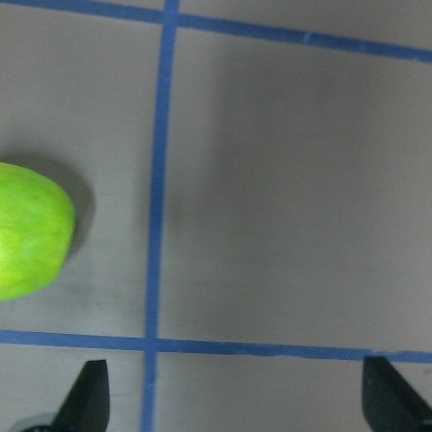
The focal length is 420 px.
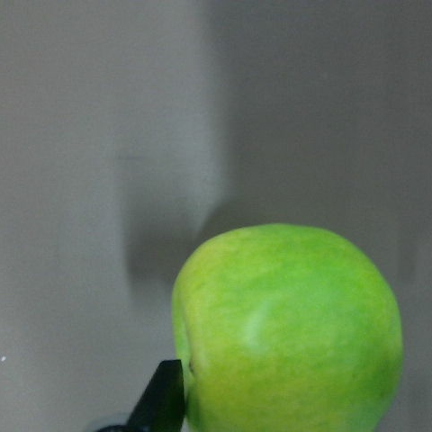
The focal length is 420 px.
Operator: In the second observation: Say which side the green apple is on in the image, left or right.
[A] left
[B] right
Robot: B
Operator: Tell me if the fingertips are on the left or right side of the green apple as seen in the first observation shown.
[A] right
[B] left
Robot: A
